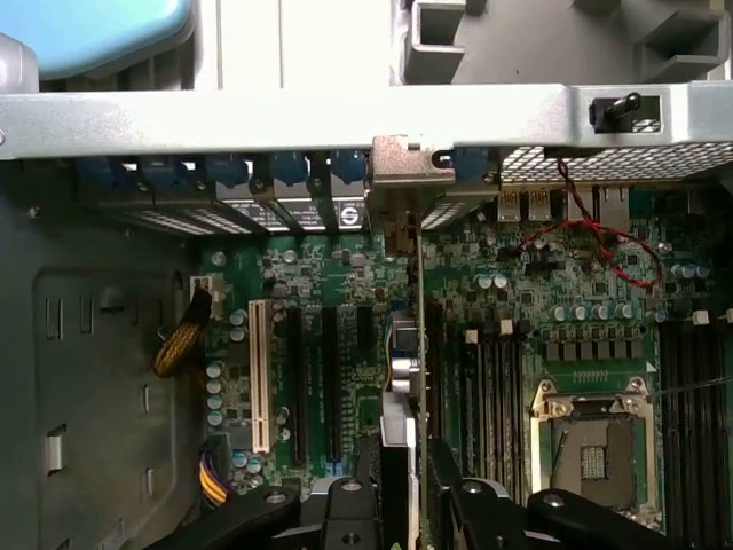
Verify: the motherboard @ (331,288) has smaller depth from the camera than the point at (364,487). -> no
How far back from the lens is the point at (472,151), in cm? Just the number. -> 14.6
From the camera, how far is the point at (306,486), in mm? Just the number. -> 265
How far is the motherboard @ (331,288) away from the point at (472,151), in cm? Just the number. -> 14.1
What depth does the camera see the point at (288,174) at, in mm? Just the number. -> 148
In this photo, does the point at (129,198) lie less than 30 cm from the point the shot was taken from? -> yes
